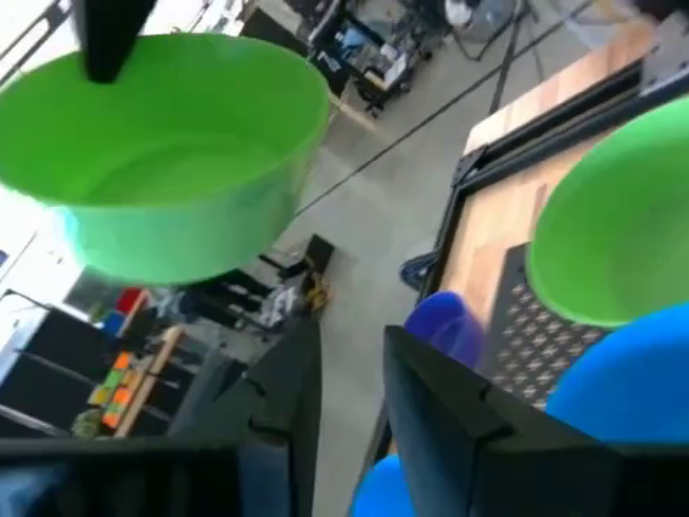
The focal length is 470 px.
### fingertips to the left of the blue bowl seen at [665, 387]?
yes

### For the lime green bowl seen at [167, 152] to end up at the blue bowl seen at [665, 387], does it shift right or left?
right

### In image coordinates, must the lime green bowl seen at [167, 152] move up or down to reach the blue bowl seen at [665, 387]?
down

